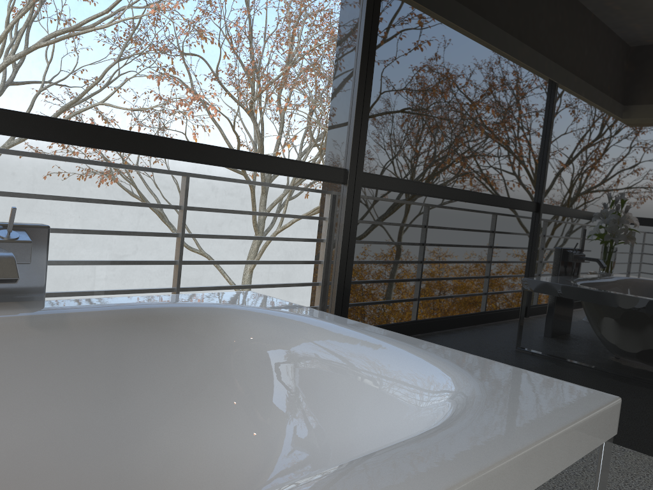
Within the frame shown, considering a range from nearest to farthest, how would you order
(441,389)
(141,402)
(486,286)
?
(441,389), (141,402), (486,286)

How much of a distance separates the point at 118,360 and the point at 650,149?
2126 mm

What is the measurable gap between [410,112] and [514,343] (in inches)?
52.7

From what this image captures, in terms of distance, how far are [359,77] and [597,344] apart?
1.91m

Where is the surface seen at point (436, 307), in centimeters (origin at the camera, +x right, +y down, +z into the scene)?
(57, 36, 295)

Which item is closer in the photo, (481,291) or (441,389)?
(441,389)

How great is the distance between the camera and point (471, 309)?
9.23 feet

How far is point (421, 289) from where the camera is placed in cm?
302

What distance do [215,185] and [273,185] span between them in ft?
7.97

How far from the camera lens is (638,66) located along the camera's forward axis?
7.60ft

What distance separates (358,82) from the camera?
3293 millimetres

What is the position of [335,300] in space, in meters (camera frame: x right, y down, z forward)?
(0.05, 0.36, 3.37)

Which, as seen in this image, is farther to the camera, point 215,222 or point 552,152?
point 215,222

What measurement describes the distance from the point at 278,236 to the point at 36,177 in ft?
6.64

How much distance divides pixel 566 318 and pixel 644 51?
115 centimetres

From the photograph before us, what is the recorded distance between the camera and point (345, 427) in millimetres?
1504

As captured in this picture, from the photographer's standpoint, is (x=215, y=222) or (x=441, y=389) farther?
(x=215, y=222)

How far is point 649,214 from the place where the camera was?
227cm

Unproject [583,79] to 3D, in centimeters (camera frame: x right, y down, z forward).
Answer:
(112, -70, 247)

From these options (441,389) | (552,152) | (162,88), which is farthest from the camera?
(162,88)

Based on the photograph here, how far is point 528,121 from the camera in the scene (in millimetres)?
2636

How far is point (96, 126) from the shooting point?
2.26 metres

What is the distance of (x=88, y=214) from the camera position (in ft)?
12.3
